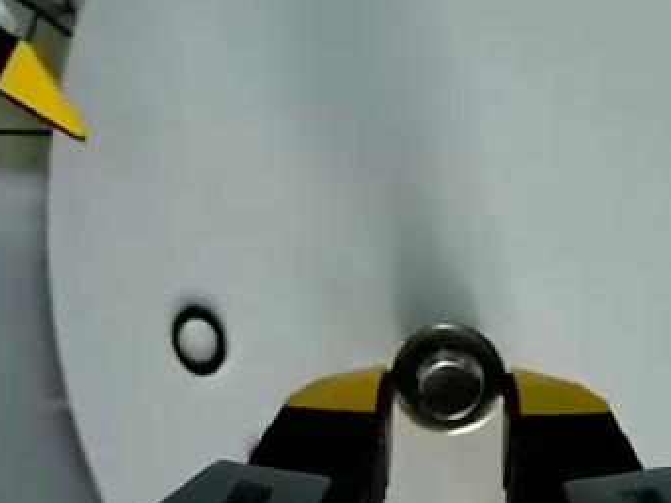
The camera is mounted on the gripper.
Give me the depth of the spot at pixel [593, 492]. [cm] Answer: 5.4 cm
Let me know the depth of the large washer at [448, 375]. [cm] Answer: 11.7 cm
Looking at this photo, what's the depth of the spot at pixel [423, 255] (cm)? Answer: 18.2 cm
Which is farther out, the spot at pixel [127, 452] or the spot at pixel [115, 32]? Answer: the spot at pixel [115, 32]
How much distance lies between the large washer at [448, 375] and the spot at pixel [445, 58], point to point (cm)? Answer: 15.4 cm
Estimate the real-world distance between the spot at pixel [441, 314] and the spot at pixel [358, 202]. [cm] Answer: 6.3 cm
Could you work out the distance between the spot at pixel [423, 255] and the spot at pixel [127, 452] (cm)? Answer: 21.4 cm
